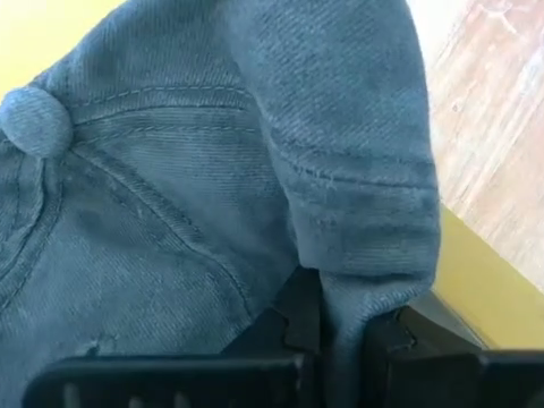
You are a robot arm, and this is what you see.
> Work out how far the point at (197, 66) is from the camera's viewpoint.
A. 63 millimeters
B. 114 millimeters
B. 114 millimeters
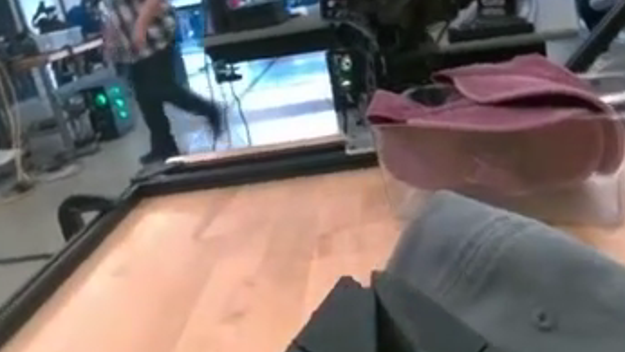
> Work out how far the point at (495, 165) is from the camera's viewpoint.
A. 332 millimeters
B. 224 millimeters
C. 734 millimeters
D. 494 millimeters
D. 494 millimeters
